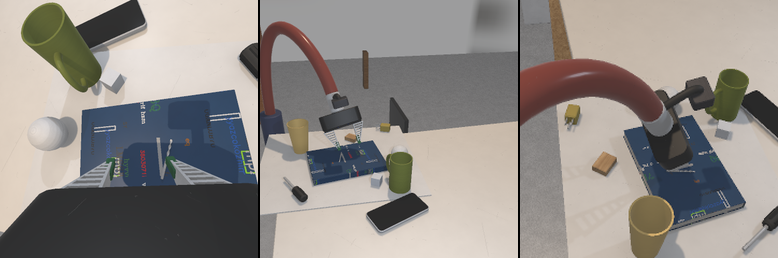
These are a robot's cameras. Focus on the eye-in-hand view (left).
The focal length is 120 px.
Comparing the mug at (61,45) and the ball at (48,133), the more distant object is the ball.
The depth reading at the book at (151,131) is 18.5 centimetres.
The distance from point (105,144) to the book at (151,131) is 7.4 centimetres.
